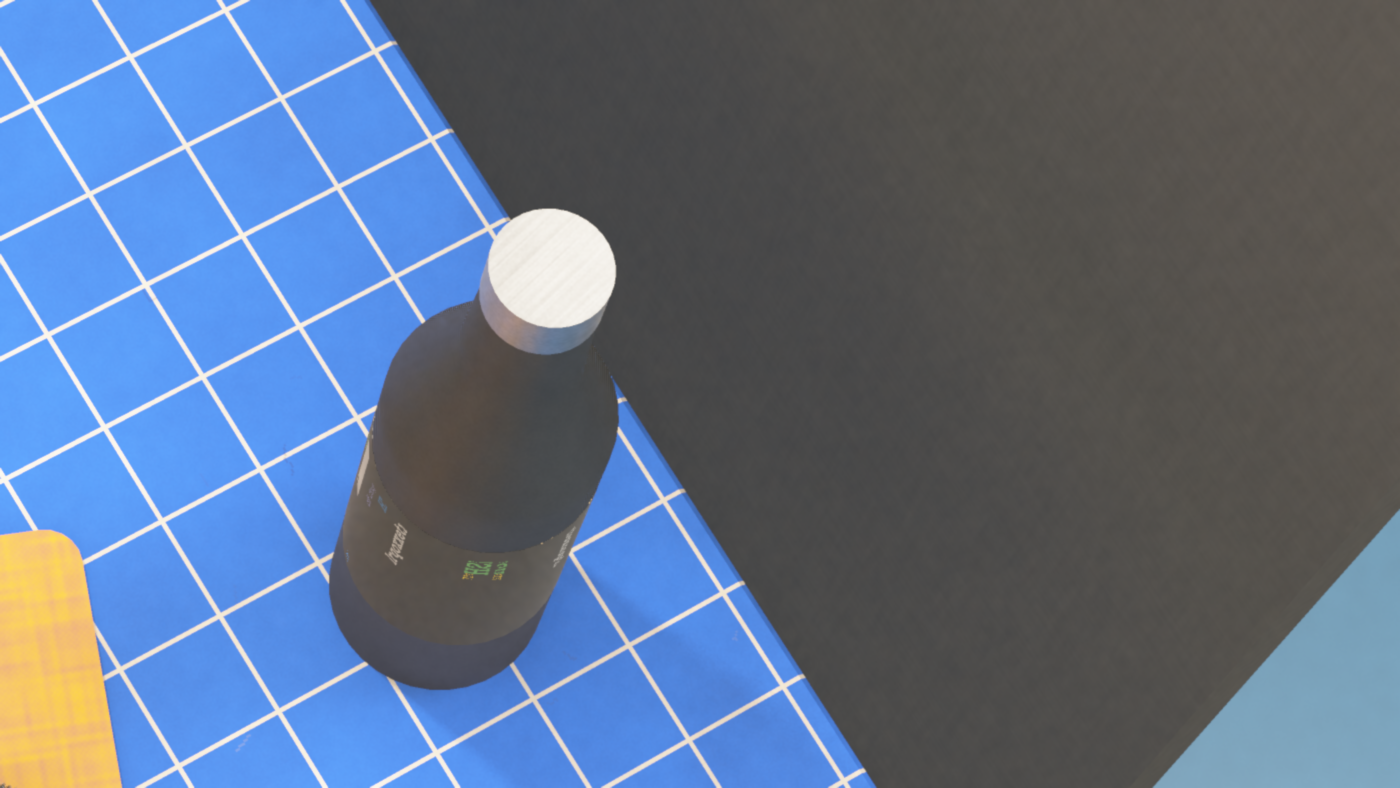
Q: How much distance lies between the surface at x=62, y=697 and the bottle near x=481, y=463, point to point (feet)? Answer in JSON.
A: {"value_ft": 0.6}
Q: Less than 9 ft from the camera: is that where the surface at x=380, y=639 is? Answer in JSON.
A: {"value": true}
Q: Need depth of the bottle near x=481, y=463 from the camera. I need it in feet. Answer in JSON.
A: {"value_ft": 3.9}
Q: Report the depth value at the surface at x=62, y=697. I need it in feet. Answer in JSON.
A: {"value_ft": 4.3}
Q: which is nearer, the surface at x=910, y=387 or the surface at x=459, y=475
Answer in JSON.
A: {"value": "surface at x=459, y=475"}
